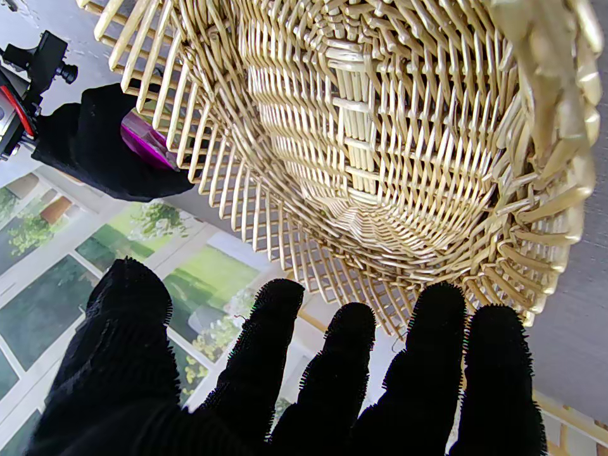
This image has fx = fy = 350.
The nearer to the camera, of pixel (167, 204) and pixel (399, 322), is pixel (399, 322).
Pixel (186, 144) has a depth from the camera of 9.3 inches.
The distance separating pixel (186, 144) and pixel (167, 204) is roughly 22.9 inches.
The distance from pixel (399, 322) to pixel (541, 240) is 7.1 inches.
